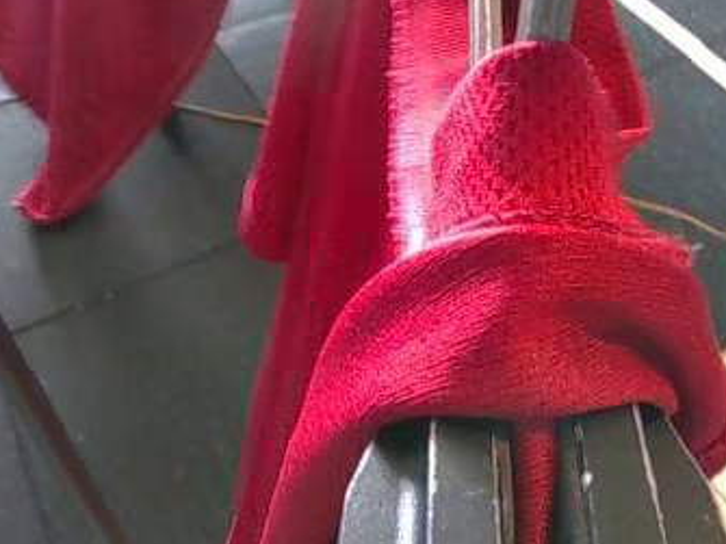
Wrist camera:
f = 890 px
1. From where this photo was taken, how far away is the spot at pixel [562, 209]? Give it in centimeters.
approximately 8.0 centimetres
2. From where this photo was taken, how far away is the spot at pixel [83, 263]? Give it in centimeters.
approximately 108.1 centimetres
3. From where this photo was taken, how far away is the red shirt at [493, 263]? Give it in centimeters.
approximately 7.6 centimetres
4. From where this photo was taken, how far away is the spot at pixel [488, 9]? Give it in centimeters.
approximately 11.3 centimetres
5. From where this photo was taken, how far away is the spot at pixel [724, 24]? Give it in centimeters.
approximately 125.4 centimetres
